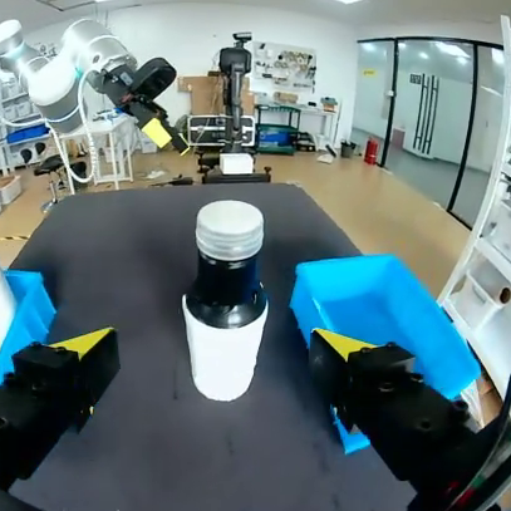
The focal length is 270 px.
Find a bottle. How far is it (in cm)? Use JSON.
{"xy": [224, 305], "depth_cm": 17.1}
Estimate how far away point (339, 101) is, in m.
4.16
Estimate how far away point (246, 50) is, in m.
2.03
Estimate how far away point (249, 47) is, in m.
3.49
